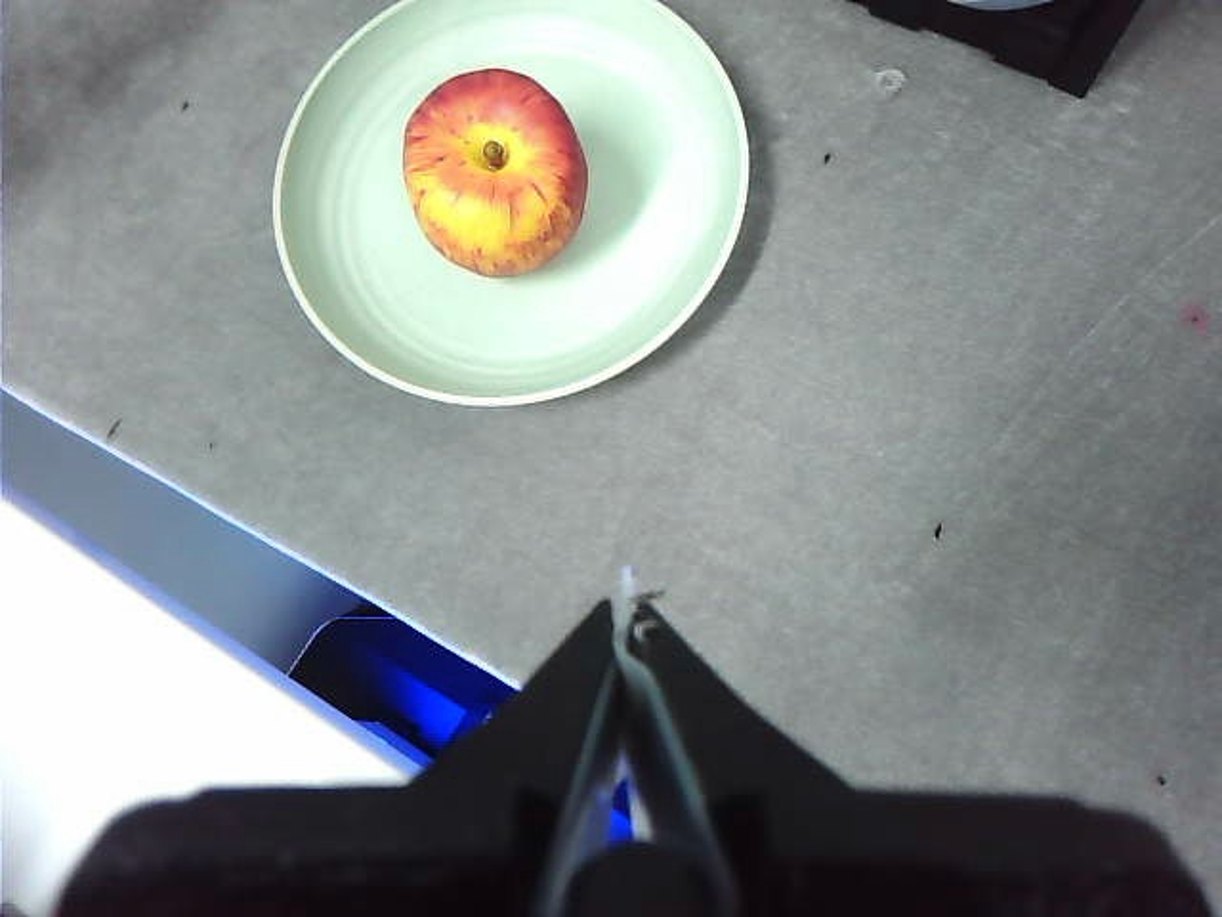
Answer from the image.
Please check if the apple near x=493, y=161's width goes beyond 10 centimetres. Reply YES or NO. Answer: NO
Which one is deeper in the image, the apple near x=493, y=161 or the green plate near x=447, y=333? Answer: The green plate
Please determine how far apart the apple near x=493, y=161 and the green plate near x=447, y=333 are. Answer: 8.3 centimetres
